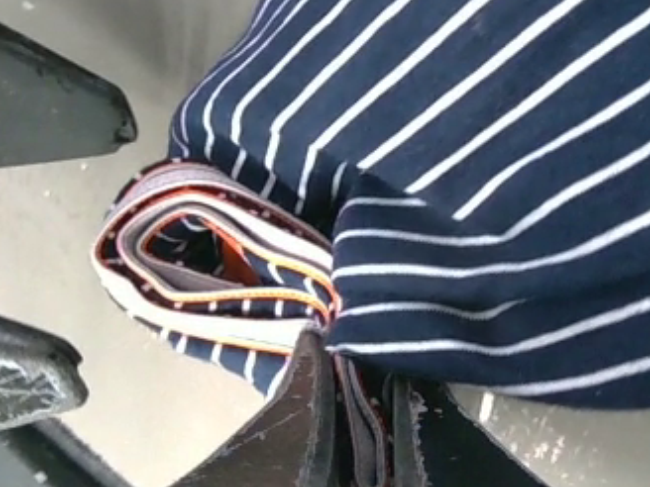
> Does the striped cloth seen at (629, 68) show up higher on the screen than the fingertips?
yes
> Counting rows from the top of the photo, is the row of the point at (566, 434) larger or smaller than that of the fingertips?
larger
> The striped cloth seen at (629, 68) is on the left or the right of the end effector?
right
